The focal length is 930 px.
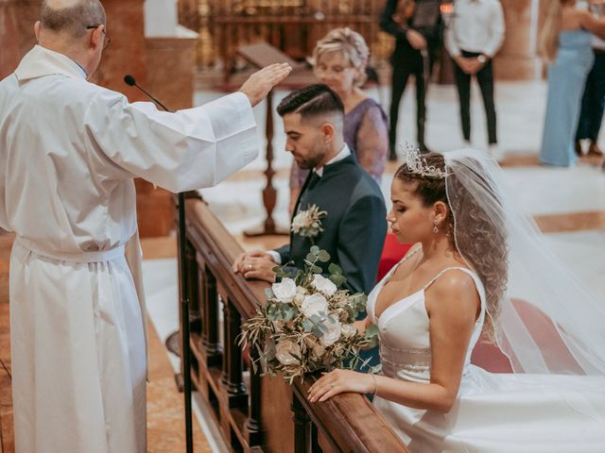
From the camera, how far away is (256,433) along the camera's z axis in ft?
12.5

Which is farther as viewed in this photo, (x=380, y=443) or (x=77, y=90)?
(x=77, y=90)

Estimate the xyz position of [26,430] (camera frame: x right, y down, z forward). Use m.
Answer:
(-1.03, 0.77, 3.49)

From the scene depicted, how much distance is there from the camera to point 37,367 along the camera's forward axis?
3.35 metres

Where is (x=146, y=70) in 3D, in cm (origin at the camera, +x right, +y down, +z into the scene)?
(-120, -120, 718)

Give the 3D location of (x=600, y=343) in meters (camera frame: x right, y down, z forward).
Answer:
(1.15, 0.45, 3.61)

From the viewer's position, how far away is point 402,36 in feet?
33.2

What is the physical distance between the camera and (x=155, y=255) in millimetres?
7262

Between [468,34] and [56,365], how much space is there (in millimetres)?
7844

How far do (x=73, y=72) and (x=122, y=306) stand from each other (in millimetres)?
849

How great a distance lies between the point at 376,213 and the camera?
143 inches

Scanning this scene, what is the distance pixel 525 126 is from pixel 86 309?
33.9 ft

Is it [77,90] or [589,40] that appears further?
[589,40]

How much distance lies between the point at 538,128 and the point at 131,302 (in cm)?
1011

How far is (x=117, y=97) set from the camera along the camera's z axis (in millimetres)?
3021

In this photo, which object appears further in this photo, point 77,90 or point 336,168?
point 336,168

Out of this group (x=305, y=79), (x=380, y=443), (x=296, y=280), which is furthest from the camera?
(x=305, y=79)

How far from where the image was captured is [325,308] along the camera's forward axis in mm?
2846

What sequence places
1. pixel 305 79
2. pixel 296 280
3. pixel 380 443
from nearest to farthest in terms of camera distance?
pixel 380 443 → pixel 296 280 → pixel 305 79

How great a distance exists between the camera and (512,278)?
466 cm

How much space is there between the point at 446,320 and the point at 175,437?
2.05 meters

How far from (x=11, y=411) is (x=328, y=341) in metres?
1.95

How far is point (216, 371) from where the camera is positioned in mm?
4527
